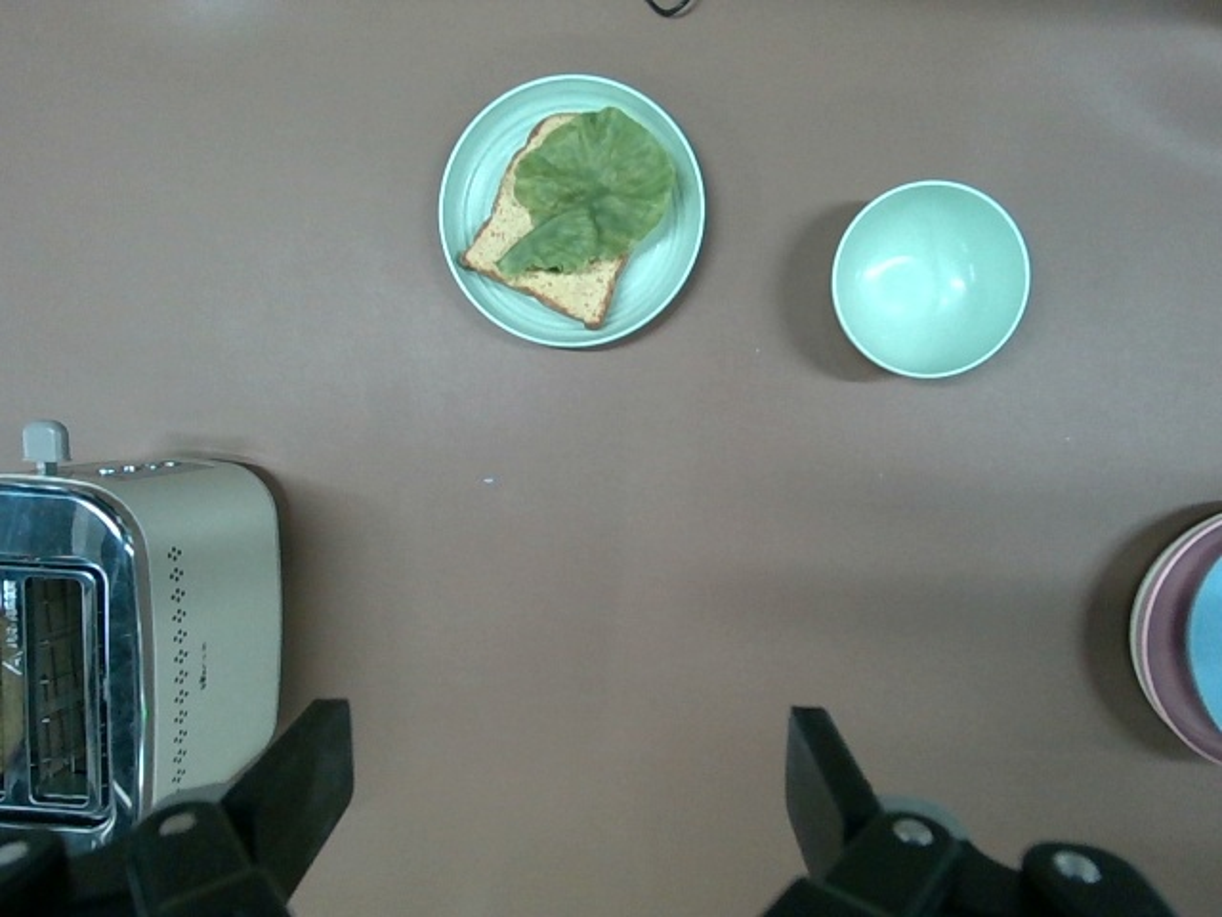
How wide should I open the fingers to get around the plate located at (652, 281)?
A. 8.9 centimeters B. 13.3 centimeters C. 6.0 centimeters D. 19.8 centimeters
D. 19.8 centimeters
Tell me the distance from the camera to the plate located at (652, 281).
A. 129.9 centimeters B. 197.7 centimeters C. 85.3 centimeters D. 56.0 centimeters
D. 56.0 centimeters
